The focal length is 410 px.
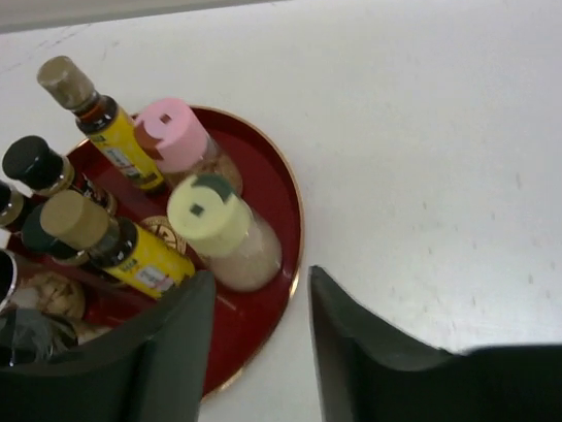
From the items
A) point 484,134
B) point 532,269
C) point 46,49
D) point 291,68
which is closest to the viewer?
point 532,269

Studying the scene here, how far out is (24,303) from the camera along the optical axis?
30.6cm

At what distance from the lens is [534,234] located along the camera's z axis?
1.026ft

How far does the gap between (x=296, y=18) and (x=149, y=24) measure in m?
0.202

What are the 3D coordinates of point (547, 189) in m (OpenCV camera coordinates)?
(0.213, -0.017, 0.326)

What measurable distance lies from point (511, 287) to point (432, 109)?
17.4cm

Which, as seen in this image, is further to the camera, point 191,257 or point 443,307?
point 191,257

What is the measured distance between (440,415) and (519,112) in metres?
0.392

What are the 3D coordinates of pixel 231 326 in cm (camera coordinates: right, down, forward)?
(-4.1, 9.5, 33.0)

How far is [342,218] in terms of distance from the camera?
35.5cm

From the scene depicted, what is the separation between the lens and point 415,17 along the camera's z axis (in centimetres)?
43.7

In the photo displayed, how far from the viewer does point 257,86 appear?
445 millimetres

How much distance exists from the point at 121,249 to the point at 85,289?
0.525ft

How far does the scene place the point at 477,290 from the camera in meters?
0.304

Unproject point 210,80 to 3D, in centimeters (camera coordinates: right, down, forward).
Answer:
(-8.0, -14.7, 46.3)

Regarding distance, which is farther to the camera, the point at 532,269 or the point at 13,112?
the point at 13,112

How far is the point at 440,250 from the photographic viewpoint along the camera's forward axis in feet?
1.062

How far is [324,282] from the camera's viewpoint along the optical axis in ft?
0.409

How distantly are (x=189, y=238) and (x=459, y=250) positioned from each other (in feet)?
0.688

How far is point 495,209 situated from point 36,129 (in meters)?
0.516

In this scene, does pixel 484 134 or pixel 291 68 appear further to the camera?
pixel 291 68

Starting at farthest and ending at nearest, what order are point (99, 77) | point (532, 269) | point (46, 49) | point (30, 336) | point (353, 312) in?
point (46, 49) > point (99, 77) > point (532, 269) > point (30, 336) > point (353, 312)

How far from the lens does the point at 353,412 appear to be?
6.1cm
